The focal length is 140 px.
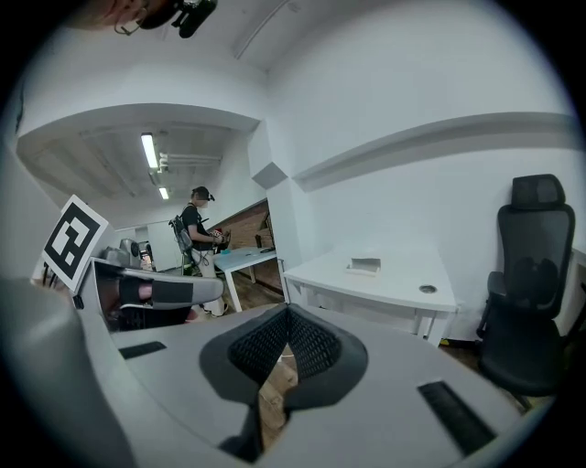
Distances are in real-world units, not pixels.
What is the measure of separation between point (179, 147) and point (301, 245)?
333.4 cm

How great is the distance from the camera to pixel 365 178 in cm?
90.5

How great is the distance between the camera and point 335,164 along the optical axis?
1.06m

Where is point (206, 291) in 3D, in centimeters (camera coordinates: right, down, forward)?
(-9.1, 6.1, 12.7)

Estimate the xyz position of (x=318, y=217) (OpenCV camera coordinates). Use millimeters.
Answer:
(243, -162, 1288)

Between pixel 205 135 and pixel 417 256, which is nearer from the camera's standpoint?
pixel 417 256

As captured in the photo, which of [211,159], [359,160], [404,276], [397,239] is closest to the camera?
[404,276]

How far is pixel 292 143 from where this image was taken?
3.731ft

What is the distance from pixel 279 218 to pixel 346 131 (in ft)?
3.17

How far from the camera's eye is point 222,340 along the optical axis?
0.177ft

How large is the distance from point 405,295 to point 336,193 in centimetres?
91.8

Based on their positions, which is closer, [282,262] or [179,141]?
[282,262]

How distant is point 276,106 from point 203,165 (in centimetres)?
245.7

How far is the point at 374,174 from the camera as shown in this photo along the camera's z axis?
85.4cm

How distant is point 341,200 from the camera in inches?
42.81

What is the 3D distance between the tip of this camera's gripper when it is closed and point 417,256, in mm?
913

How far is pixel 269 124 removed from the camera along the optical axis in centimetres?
109.9

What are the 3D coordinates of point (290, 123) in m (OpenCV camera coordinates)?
(-0.017, -1.044, 1.102)

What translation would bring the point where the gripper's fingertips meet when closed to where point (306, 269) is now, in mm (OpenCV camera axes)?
(92, 164, 730)

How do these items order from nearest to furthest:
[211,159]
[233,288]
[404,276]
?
1. [404,276]
2. [233,288]
3. [211,159]

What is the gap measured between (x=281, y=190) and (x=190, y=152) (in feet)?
9.51

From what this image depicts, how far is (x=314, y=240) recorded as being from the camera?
4.504 feet

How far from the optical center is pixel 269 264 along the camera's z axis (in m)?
2.04

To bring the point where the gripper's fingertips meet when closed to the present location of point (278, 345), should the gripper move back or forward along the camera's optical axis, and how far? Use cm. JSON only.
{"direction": "back", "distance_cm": 2.1}

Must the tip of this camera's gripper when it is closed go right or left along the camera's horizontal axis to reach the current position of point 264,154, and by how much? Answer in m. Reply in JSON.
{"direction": "left", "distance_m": 0.257}

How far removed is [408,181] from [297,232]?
3.129 ft

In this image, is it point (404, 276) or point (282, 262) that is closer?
point (404, 276)
